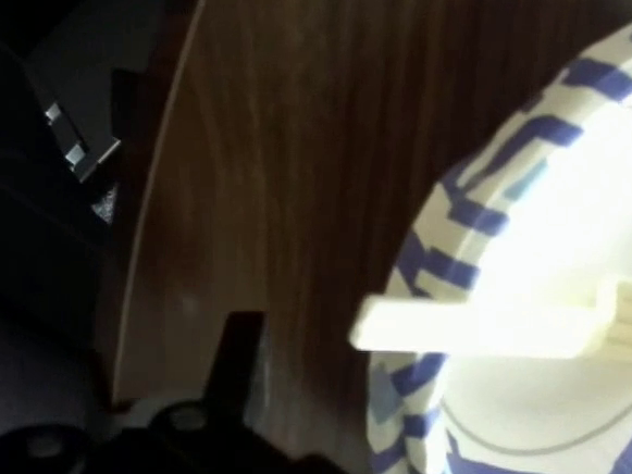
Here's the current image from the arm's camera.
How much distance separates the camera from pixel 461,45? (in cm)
17.5
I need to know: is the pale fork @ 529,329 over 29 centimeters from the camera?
no
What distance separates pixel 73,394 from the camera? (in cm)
102.5
